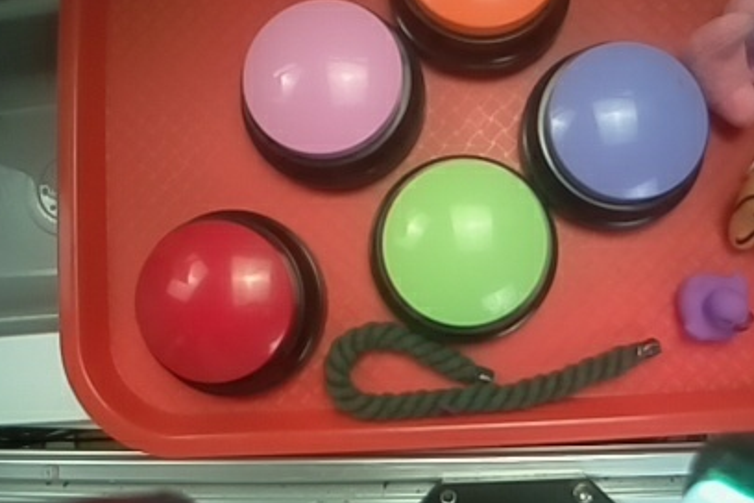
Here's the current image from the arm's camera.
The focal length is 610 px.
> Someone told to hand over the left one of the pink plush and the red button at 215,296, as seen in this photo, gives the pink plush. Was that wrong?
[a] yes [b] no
a
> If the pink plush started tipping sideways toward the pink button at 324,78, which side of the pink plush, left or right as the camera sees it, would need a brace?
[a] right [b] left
b
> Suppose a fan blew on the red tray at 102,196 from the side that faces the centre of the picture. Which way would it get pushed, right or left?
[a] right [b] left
b
